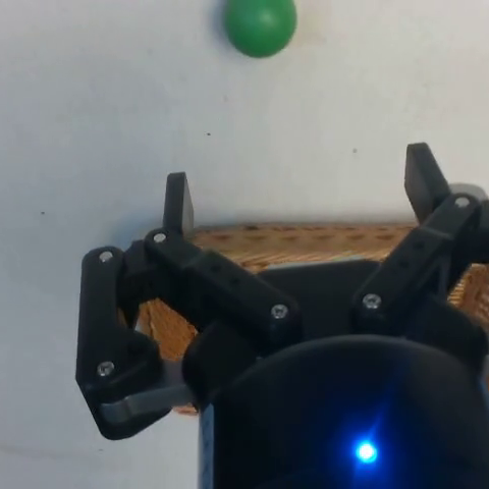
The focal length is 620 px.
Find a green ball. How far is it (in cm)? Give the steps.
Location: (261, 25)
Endpoints: (225, 29), (294, 29)
Span in pixels = 294 − 225 = 69 px
Physical span ≈ 4.0 cm
Depth = focal length × physical span ÷ span in pixels = 620 × 4.0 ÷ 69 = 35.9 cm
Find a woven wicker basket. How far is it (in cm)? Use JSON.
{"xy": [256, 247], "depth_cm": 45.3}
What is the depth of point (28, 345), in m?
0.57
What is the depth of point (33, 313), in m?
0.55
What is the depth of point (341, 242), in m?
0.46
